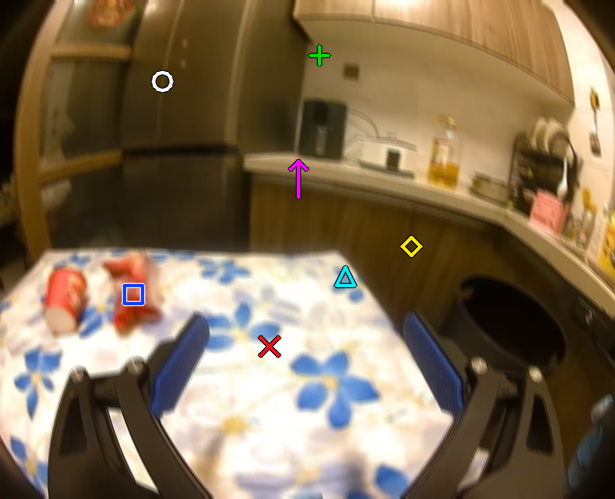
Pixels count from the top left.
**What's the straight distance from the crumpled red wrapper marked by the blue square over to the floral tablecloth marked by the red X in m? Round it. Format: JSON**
{"estimate_m": 0.17}

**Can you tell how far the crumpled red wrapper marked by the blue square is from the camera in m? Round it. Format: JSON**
{"estimate_m": 0.22}

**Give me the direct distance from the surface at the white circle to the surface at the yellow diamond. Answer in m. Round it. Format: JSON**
{"estimate_m": 1.18}

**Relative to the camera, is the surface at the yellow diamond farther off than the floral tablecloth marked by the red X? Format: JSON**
{"estimate": true}

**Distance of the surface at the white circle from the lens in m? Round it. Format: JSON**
{"estimate_m": 0.64}

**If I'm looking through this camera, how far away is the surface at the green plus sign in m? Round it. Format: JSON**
{"estimate_m": 1.03}

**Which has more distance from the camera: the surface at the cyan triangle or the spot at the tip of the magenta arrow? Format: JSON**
{"estimate": "spot at the tip of the magenta arrow"}

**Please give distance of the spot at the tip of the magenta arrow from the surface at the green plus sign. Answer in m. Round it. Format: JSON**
{"estimate_m": 0.85}

